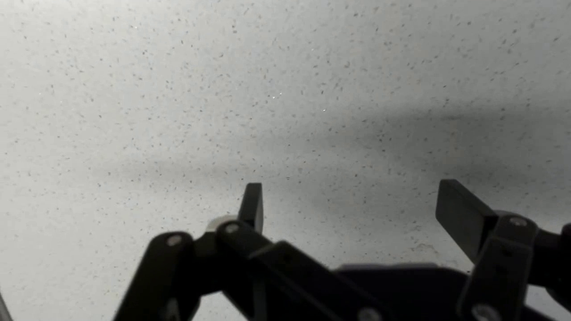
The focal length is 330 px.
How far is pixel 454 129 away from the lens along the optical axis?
0.281 metres

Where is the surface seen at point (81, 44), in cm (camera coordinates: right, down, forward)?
(-18.8, -10.3, 29.7)

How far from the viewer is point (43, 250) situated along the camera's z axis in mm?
386

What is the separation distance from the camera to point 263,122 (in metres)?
0.300

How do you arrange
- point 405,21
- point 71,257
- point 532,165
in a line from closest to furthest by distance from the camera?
1. point 405,21
2. point 532,165
3. point 71,257

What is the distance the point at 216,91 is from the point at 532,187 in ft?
0.971

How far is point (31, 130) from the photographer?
333 mm

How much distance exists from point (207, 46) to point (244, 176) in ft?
0.408

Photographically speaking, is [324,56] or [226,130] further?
[226,130]

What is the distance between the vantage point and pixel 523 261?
0.085m

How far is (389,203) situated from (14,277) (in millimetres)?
462

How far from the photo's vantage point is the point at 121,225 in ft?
1.183

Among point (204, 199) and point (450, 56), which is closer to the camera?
point (450, 56)

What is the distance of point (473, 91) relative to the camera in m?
0.269

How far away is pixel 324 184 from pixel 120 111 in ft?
0.686

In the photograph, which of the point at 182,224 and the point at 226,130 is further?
the point at 182,224

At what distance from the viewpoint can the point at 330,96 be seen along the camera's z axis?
285 millimetres

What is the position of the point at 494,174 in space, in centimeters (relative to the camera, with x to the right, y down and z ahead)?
(18.3, 1.5, 29.0)

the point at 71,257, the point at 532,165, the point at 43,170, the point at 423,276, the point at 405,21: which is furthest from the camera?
the point at 71,257

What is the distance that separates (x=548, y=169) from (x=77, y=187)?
458 millimetres

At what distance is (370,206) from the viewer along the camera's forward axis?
31.5 centimetres

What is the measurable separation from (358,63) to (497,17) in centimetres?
10.8

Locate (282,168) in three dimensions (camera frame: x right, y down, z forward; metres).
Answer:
(-0.006, 0.011, 0.313)
